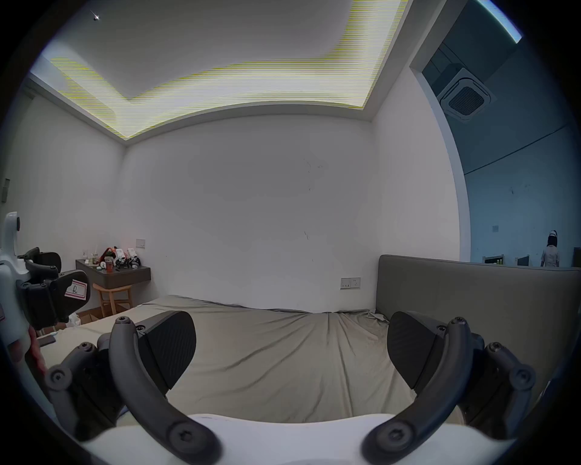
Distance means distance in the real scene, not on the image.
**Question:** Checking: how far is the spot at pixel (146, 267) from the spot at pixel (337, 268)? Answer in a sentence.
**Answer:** From the spot at pixel (146, 267) to the spot at pixel (337, 268) it is 1.91 meters.

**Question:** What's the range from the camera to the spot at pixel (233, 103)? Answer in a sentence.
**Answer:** The camera depth at the spot at pixel (233, 103) is 1.35 meters.

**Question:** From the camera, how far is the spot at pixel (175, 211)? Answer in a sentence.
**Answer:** The distance from the camera to the spot at pixel (175, 211) is 1.44 meters.

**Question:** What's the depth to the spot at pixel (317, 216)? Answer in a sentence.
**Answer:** In camera coordinates, the spot at pixel (317, 216) has a depth of 1.41 meters.

